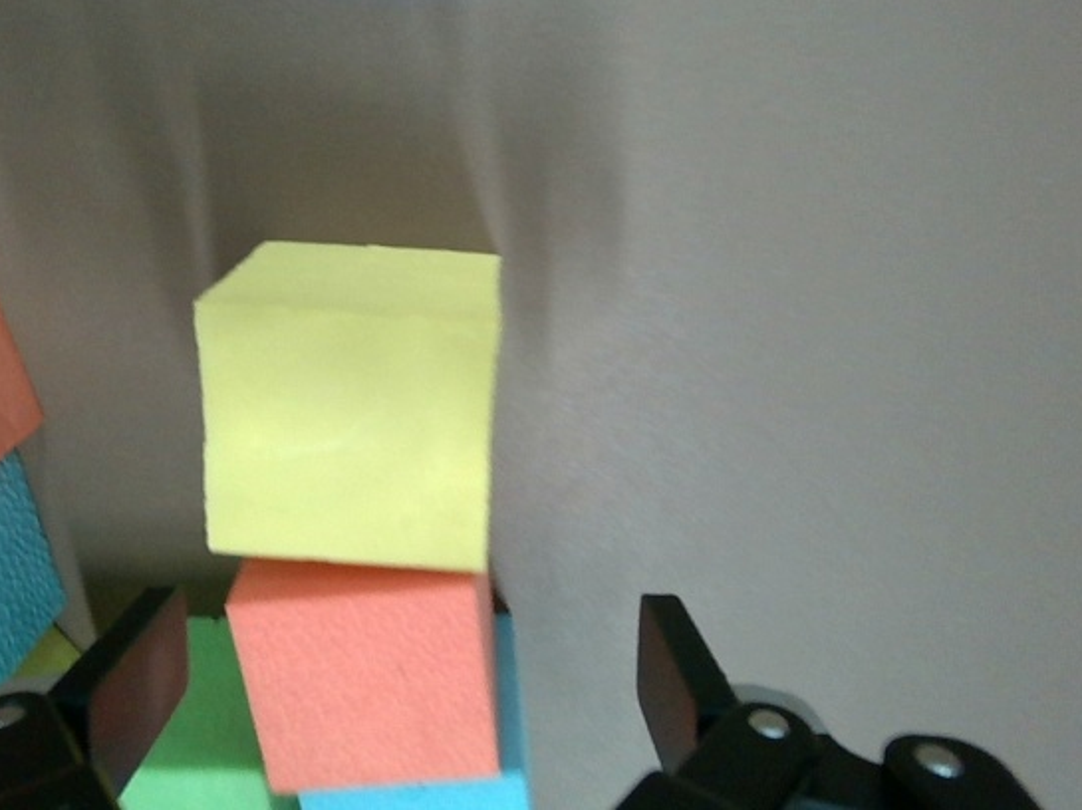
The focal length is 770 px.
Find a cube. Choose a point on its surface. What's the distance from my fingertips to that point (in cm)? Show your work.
Where the fingertips would meet: at (414, 632), depth: about 16.4 cm
Cube: at (348, 358), depth: about 15.5 cm
Ahead = object depth - fingertip depth = 15.5 - 16.4 = -0.9 cm
Right of the fingertips: about -1.3 cm
Down from the fingertips: about -5.9 cm
Distance = sqrt(ahead^2 + right^2 + down^2) = sqrt((-0.9)^2 + (-1.3)^2 + (-5.9)^2) = 6.1 cm
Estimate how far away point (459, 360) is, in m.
0.155
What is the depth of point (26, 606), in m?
0.230
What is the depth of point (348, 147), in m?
0.201
